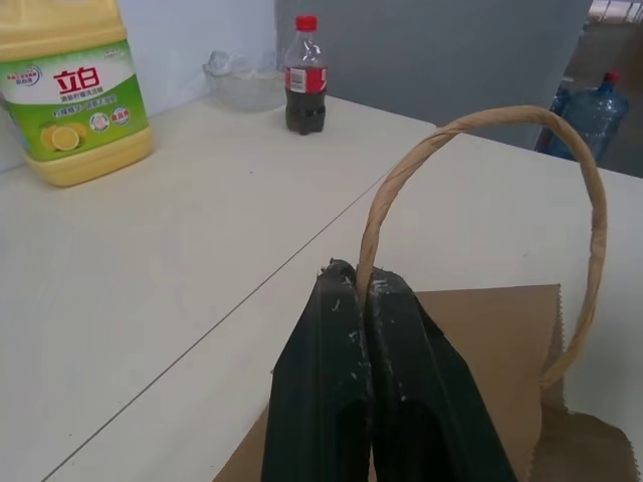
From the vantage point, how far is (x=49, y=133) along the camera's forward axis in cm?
42.0

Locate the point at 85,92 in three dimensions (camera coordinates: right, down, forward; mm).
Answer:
(-255, -164, 425)

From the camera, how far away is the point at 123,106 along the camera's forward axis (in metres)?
0.463

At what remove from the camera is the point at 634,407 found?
0.254m

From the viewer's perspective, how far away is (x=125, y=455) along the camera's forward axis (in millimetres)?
242

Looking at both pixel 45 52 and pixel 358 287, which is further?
pixel 45 52

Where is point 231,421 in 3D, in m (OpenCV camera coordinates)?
(-0.058, 0.118, 0.260)

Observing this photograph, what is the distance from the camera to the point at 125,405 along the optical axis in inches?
10.46

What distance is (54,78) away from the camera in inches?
15.73

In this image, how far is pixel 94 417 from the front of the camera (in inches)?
10.18

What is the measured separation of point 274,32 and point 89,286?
62.1cm

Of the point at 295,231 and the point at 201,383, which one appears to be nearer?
the point at 201,383

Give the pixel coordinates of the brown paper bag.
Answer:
(496,331)

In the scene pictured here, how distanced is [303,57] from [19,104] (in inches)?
12.90

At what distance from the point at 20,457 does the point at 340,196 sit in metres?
0.354

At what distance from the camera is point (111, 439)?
0.249 metres

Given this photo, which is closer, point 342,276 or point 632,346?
point 342,276

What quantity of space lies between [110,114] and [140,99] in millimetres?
43
